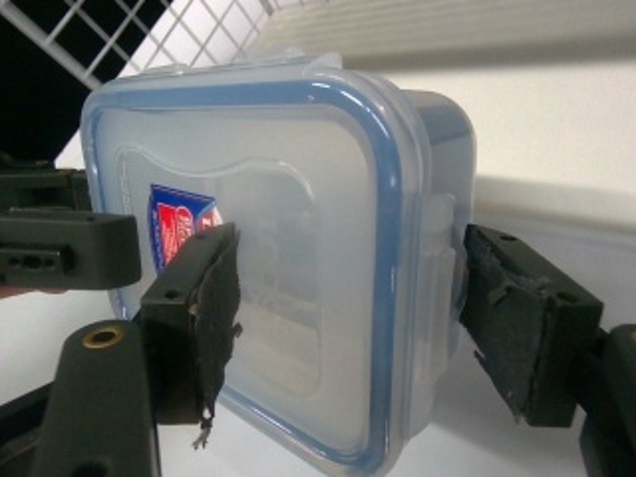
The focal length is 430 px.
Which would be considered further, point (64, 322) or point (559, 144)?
point (64, 322)

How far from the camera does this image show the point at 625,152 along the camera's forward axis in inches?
6.62

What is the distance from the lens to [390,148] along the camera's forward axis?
2.63 inches

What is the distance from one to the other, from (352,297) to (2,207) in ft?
0.534

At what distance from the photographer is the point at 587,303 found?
0.068m

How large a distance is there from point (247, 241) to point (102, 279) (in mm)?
60

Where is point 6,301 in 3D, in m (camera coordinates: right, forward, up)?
(-0.272, 0.368, -0.055)

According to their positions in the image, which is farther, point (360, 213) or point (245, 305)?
point (245, 305)

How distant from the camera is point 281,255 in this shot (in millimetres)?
91

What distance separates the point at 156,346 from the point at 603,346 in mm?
71

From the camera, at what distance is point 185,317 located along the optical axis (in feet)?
0.219

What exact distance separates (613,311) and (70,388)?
0.563ft

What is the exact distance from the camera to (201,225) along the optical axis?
0.113m

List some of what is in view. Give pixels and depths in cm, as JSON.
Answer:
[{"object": "container", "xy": [283, 227], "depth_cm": 8.8}]

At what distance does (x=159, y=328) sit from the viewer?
0.220ft

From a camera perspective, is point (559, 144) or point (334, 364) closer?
point (334, 364)

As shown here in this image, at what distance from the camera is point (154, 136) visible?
12.1 cm

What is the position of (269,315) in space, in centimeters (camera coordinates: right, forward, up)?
(-1.1, 9.8, -1.7)
